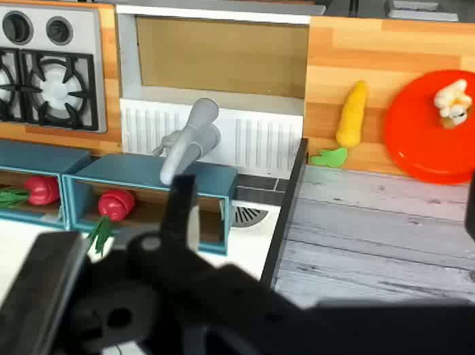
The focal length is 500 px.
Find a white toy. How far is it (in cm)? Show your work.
Location: (453, 101)
Endpoints: (447, 85), (461, 122)
Size in pixels = √((461 − 447)² + (122 − 85)²) = 40 px
Real size ≈ 5.8 cm
Distance = focal length × real size ÷ size in pixels = 500 × 5.8 ÷ 40 = 72.5 cm
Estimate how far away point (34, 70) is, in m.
0.93
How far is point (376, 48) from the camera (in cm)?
75.7
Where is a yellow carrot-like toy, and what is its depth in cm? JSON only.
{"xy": [353, 114], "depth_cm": 78.2}
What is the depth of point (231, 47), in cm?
91.5
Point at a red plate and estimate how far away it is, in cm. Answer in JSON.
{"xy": [407, 138], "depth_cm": 78.7}
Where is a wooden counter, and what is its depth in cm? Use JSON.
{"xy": [392, 41], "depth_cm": 74.8}
